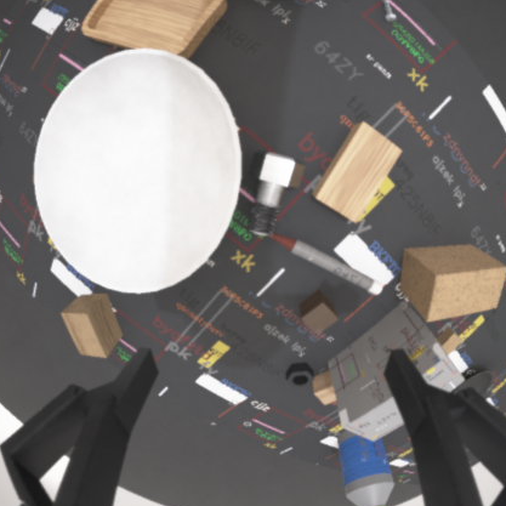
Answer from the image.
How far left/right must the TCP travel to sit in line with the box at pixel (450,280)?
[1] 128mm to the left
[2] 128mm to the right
2
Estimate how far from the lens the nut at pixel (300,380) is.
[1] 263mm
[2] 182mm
1
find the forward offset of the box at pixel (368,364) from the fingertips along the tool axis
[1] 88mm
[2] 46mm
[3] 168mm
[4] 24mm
1
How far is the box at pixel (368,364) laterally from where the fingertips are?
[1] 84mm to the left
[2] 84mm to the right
2
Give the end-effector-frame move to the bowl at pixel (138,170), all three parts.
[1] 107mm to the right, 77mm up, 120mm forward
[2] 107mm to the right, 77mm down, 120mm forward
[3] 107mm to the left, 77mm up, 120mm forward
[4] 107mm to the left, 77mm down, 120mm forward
3
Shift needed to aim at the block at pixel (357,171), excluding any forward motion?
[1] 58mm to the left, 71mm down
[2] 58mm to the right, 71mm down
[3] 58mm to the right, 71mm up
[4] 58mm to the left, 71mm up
3
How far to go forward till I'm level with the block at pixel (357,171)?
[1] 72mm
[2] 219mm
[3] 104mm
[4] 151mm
3
